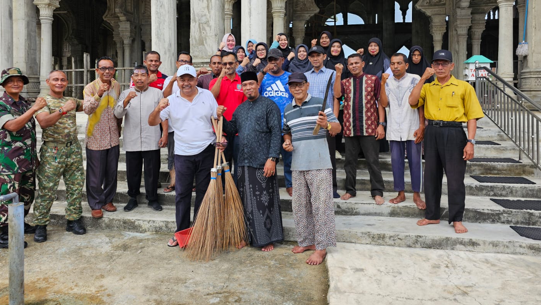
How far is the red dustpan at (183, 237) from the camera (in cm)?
367.2
